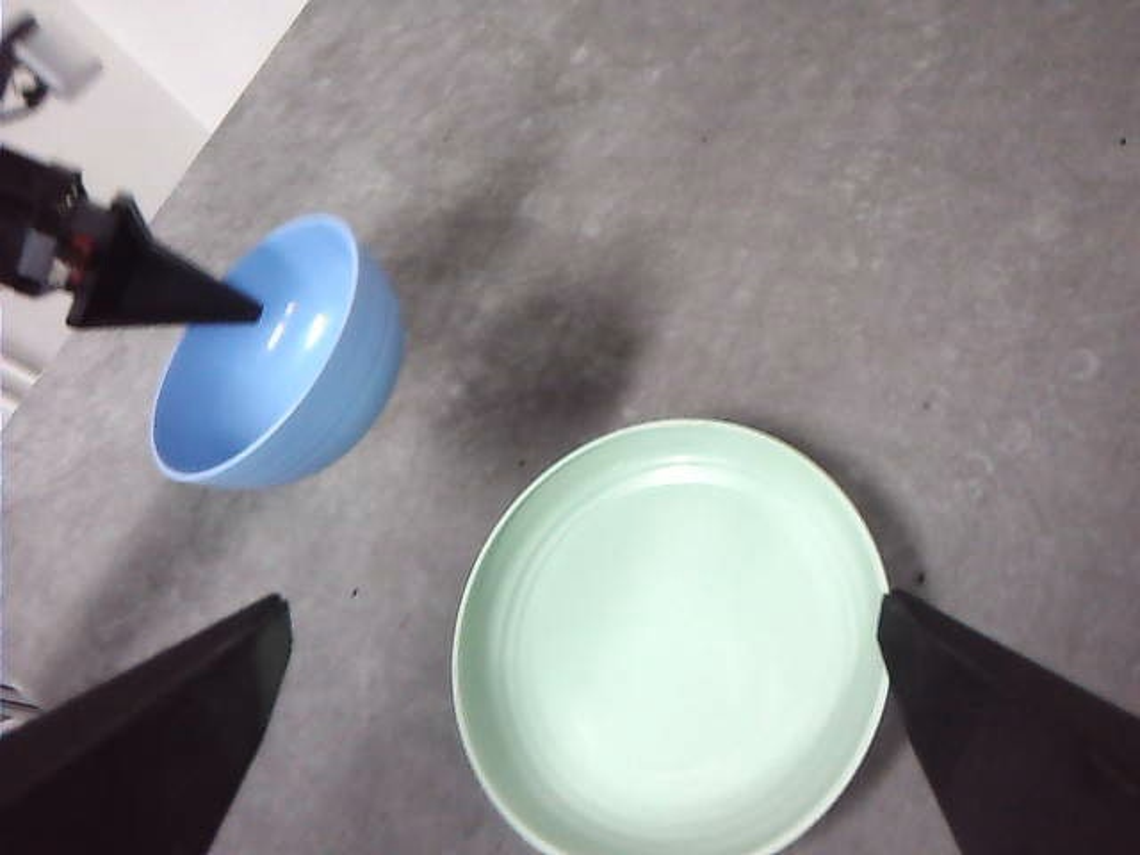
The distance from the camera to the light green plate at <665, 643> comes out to 0.364 metres.
